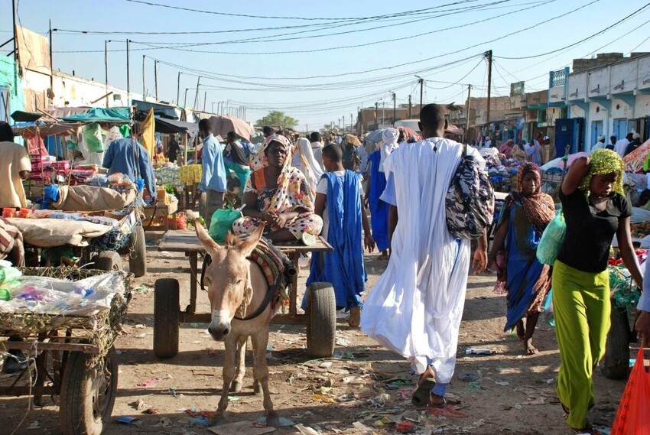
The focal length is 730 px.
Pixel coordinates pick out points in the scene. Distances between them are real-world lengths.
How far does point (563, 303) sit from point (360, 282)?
11.7ft

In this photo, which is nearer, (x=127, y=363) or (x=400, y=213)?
(x=400, y=213)

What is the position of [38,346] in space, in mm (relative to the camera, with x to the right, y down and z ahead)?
(-1653, 746, 4199)

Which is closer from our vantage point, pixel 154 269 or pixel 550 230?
pixel 550 230

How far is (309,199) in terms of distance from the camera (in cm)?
714

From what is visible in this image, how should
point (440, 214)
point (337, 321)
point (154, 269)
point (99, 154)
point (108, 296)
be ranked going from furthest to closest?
point (99, 154), point (154, 269), point (337, 321), point (440, 214), point (108, 296)

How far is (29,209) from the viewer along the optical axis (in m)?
8.68

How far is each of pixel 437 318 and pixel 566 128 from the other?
3266 centimetres

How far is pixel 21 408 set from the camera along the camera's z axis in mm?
5395

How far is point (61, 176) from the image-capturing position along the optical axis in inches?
436

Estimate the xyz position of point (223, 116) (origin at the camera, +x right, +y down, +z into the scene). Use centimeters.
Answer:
(-280, -279, 2014)

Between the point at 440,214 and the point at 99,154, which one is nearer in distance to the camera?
the point at 440,214

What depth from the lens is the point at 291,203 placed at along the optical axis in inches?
278

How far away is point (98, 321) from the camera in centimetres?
431

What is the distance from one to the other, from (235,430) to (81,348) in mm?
1354

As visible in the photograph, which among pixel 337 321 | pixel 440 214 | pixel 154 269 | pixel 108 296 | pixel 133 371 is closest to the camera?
pixel 108 296

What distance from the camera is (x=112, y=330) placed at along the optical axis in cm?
458

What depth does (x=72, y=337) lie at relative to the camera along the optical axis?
4.35 m

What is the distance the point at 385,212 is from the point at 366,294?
1754 millimetres

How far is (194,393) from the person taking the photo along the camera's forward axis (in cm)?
590

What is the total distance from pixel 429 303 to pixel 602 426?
4.97 ft

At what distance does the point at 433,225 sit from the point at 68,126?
9.63m

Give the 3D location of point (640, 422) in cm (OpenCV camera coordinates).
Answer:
(173, 112, 398)
